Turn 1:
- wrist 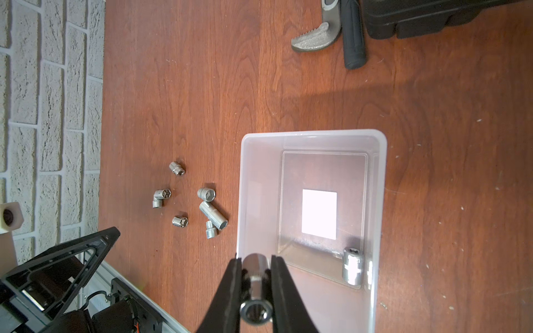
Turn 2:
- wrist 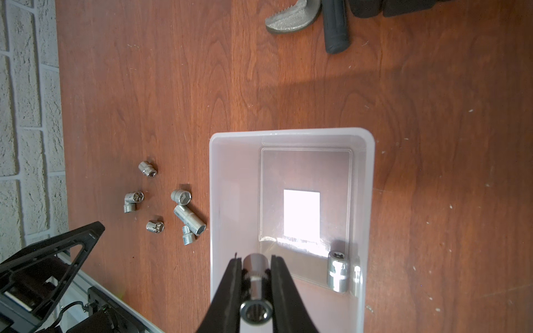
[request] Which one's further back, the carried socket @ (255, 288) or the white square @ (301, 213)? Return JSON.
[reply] {"result": "white square"}
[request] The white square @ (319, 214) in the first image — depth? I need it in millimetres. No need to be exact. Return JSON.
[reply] {"result_mm": 200}
